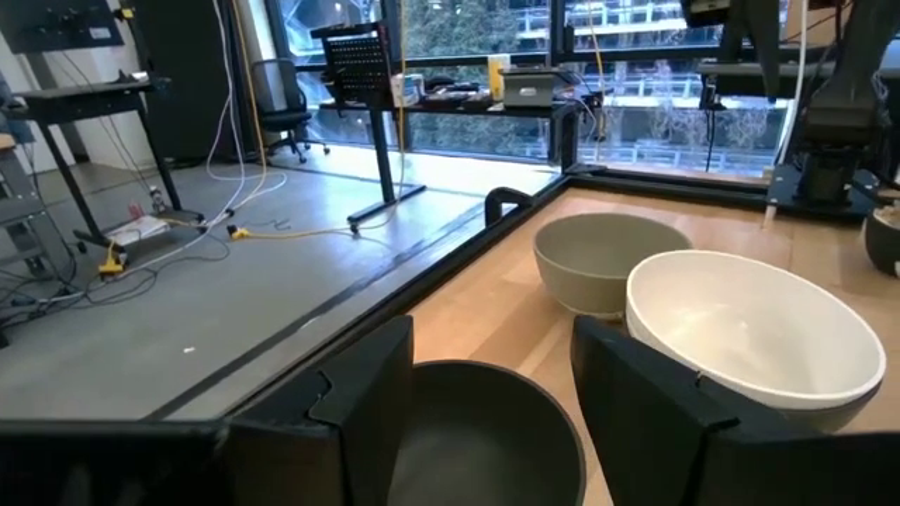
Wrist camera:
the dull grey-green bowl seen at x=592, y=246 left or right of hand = right
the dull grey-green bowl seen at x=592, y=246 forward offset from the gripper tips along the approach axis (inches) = 15.5
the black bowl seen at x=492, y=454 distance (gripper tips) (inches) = 8.4
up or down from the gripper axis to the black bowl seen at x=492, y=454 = down
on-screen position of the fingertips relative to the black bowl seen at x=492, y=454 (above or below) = above
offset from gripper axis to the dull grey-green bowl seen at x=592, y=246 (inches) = 5.7 right, then 4.3 down
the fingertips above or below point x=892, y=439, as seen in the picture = above
